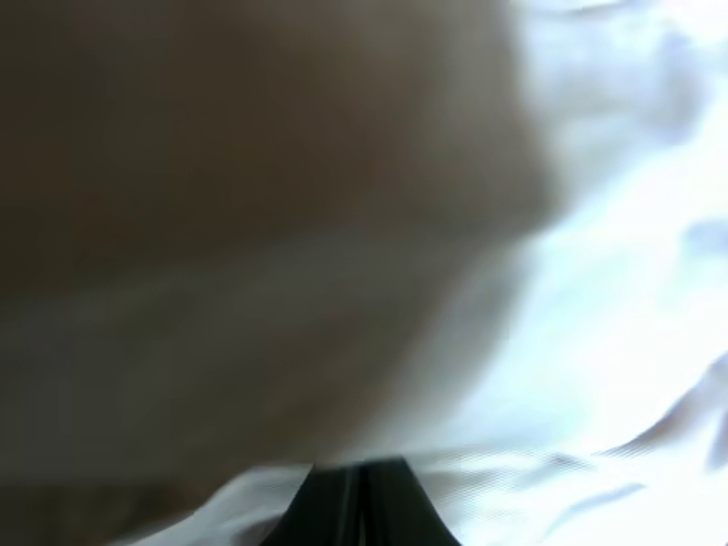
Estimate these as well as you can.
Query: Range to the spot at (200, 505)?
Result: Its depth is about 0.105 m.
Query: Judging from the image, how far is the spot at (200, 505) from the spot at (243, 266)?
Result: Straight line: 0.055 m.
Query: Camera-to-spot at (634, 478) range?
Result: Somewhere near 0.153 m.
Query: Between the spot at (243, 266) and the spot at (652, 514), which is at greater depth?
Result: The spot at (652, 514), I'd say.
